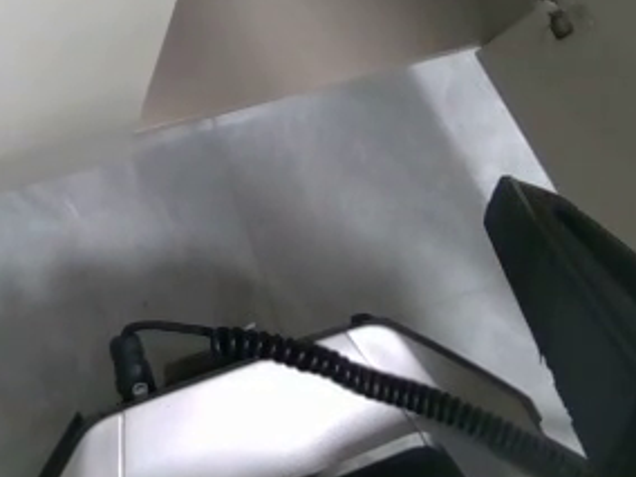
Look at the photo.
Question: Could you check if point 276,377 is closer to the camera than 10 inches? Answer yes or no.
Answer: No

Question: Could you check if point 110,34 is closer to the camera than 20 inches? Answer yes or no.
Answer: Yes

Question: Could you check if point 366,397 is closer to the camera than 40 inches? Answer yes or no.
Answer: Yes

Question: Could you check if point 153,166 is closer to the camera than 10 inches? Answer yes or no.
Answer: No

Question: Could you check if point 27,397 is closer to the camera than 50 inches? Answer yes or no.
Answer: Yes

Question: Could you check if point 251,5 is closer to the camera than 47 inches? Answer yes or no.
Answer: Yes

